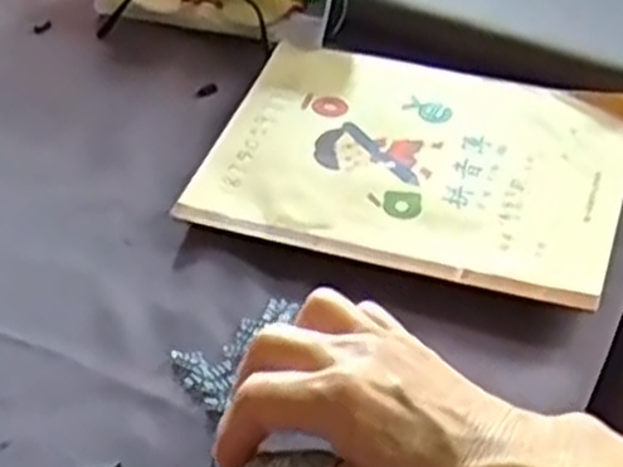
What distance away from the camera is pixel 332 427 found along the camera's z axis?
1.069 feet

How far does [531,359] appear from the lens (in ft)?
1.35

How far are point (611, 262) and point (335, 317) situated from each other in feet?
0.50

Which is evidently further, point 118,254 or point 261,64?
point 261,64

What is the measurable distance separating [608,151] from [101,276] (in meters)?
0.26

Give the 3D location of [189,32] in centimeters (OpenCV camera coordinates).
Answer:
(-7.3, -12.2, 59.0)

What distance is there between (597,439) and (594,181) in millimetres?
177

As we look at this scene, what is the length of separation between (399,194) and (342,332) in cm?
12.2

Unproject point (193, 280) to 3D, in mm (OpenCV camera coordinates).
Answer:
(-56, 22, 457)

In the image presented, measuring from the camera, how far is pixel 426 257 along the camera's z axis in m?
0.44

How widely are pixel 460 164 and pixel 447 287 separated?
3.13 inches

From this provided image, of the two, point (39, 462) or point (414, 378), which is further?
point (39, 462)

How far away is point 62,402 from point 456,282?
0.593ft

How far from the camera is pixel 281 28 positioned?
0.58 metres

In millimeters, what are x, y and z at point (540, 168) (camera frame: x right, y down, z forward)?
(117, -34, 476)

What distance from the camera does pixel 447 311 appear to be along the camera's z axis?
43.0 cm

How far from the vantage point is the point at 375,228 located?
1.501 ft

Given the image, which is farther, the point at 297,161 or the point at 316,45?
the point at 316,45

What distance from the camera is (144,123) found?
542 mm

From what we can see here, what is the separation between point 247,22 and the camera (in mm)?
582

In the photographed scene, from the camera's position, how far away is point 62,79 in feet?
1.88

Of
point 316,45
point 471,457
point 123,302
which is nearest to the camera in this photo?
point 471,457

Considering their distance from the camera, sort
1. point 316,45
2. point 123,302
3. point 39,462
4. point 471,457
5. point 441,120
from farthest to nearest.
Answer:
point 316,45, point 441,120, point 123,302, point 39,462, point 471,457
